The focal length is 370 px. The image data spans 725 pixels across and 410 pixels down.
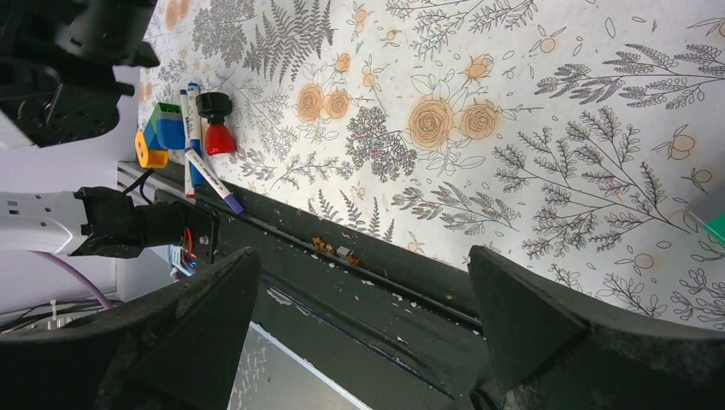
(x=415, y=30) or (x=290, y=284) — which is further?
(x=290, y=284)

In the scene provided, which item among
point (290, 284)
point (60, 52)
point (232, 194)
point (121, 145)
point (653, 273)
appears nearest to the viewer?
point (653, 273)

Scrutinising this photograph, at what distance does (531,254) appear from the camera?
256mm

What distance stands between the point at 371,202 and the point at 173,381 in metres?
0.267

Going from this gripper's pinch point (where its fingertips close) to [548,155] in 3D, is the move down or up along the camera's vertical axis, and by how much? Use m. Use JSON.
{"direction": "up", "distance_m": 0.054}

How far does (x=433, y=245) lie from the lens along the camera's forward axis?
1.000 ft

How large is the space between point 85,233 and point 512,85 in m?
0.489

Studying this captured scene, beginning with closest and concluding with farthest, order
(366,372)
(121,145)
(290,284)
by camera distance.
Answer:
1. (366,372)
2. (290,284)
3. (121,145)

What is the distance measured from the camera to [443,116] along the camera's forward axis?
29.2cm

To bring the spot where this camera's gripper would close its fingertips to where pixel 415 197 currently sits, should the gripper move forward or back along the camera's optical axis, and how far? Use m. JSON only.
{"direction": "forward", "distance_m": 0.163}

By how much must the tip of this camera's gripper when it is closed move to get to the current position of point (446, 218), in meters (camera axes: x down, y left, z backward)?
(-0.011, -0.065, -0.146)

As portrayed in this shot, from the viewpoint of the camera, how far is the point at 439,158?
0.973 ft

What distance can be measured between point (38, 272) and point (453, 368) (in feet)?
2.620

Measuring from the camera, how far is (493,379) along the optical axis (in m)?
0.274

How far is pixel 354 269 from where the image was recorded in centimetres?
37.2

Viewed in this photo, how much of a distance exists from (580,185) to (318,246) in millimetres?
266

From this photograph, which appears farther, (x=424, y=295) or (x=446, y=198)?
(x=424, y=295)

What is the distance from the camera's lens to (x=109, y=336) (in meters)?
0.064

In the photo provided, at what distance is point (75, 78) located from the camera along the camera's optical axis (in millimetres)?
249

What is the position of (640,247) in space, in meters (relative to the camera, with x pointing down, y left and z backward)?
(0.023, -0.163, -0.217)

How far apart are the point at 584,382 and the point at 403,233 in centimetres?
25.2

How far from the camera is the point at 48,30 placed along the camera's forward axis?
229 mm

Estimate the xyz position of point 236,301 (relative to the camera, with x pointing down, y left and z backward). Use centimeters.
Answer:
(3.1, 4.3, -12.3)

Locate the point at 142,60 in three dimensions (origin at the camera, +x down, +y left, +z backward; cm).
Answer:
(-11.4, 17.2, -28.1)

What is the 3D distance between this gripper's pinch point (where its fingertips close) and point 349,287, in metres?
0.223

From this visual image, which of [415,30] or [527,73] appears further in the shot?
[415,30]

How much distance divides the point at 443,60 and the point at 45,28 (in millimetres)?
268
